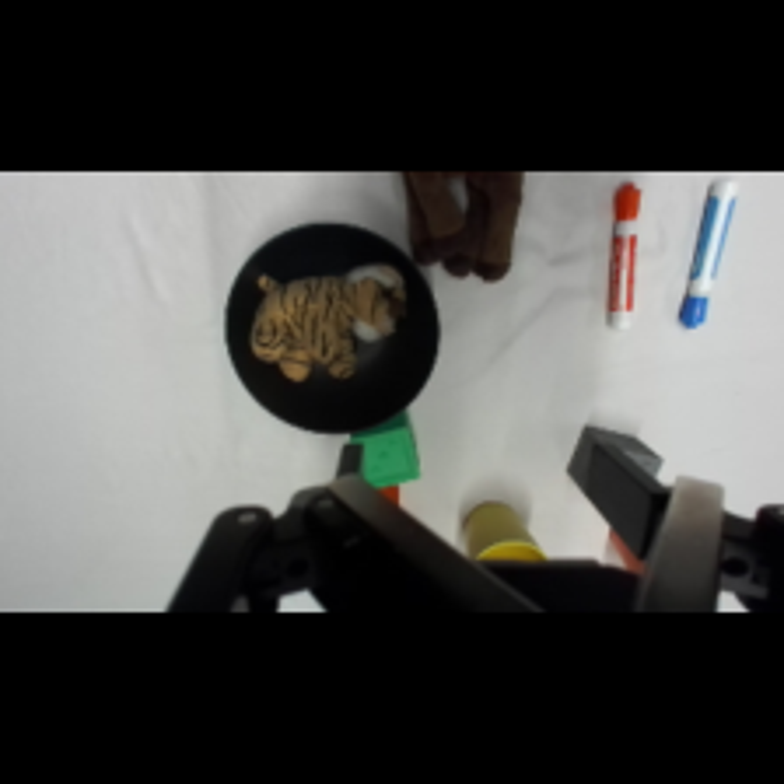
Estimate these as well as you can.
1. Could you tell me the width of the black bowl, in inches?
7.0 inches
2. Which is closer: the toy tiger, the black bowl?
the toy tiger
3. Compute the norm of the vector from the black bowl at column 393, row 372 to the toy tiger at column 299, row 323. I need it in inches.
4.1 inches
